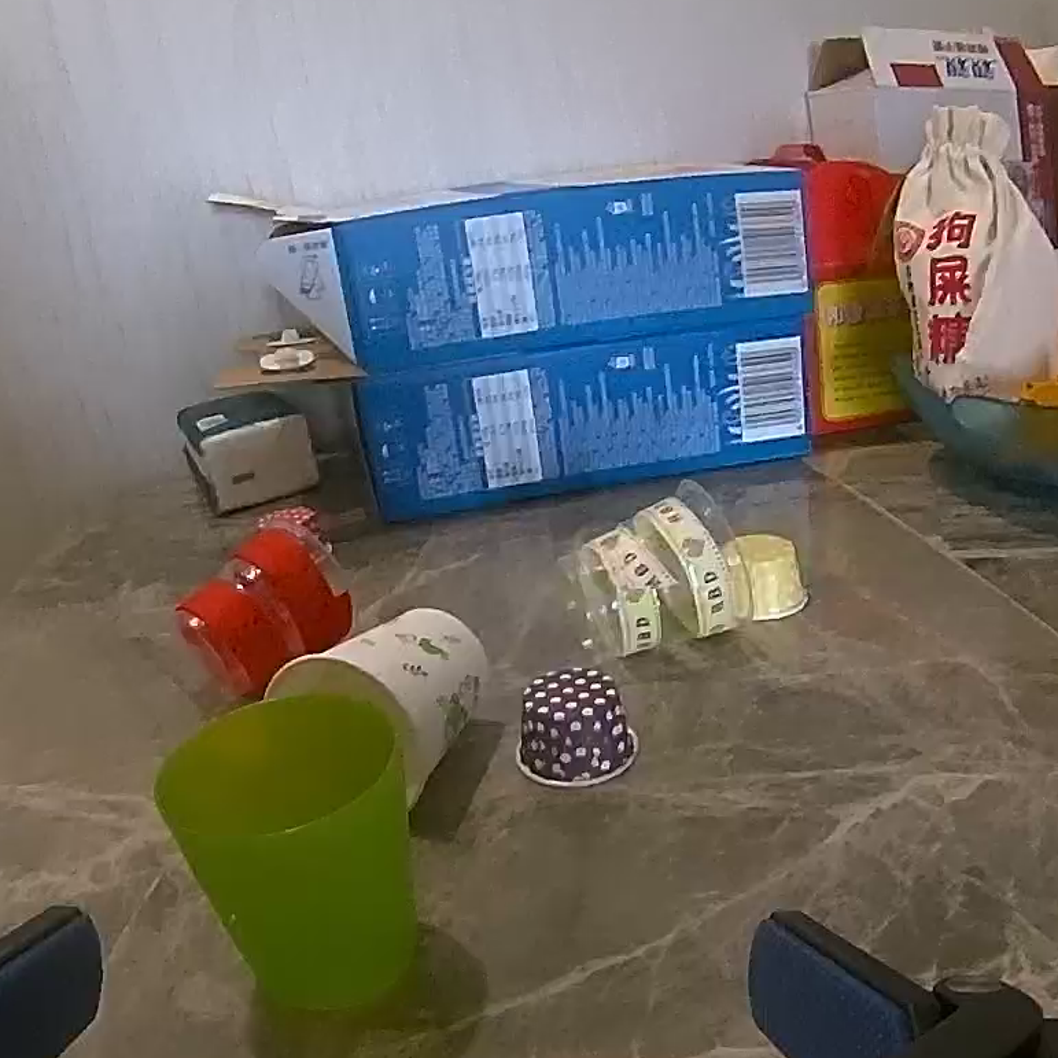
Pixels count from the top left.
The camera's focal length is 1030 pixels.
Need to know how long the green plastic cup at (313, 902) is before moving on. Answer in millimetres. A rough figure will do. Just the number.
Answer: 99
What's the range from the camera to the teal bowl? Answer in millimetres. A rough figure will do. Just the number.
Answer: 495
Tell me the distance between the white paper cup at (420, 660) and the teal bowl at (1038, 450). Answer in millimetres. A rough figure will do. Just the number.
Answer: 382
